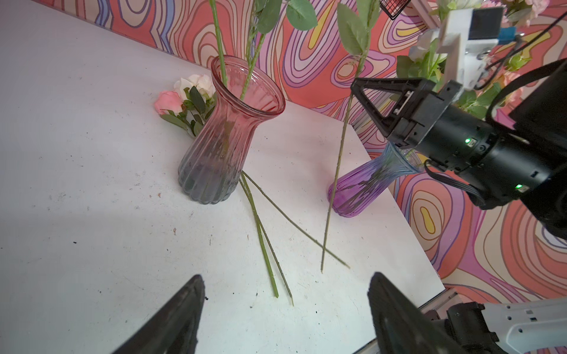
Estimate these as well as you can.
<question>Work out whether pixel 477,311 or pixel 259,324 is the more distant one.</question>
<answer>pixel 477,311</answer>
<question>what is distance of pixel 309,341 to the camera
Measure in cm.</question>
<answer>32.9 centimetres</answer>
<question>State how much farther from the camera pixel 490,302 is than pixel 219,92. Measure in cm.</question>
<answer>38.1 centimetres</answer>
